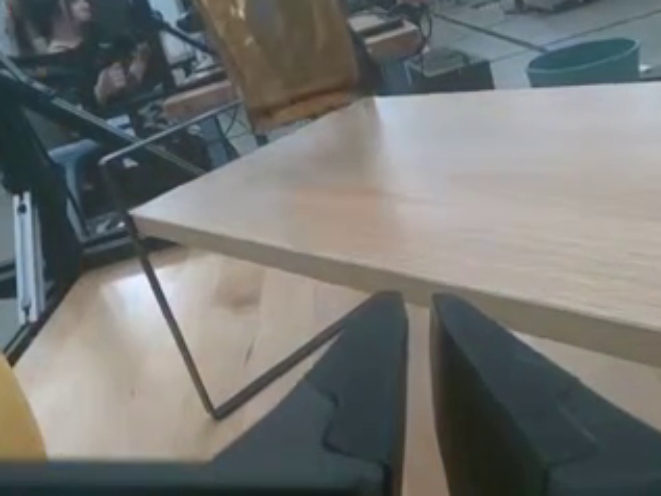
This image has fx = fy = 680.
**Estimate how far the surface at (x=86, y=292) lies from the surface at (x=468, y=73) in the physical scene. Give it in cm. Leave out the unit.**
188.4

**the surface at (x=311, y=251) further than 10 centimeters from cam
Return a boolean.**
true

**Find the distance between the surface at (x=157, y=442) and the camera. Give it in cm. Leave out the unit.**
41.3

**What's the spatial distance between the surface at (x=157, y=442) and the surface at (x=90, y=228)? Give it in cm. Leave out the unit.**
35.7

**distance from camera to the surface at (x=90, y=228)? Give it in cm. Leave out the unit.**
70.7

